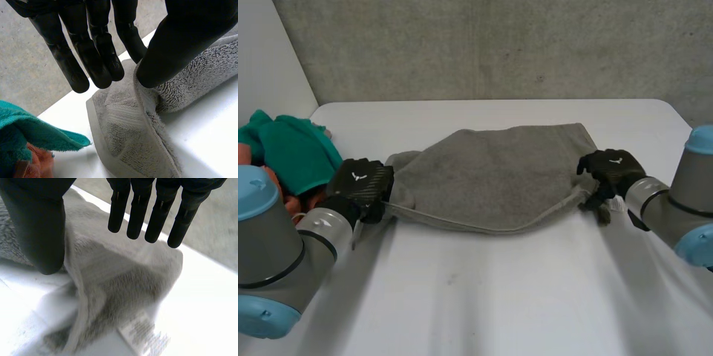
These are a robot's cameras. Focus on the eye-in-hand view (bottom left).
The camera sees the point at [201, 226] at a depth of 51.0 centimeters.
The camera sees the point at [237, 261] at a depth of 49.3 centimeters.
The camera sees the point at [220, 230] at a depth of 48.9 centimeters.
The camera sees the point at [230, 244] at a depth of 48.6 centimeters.
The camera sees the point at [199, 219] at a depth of 50.8 centimeters.
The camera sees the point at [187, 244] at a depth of 54.9 centimeters.
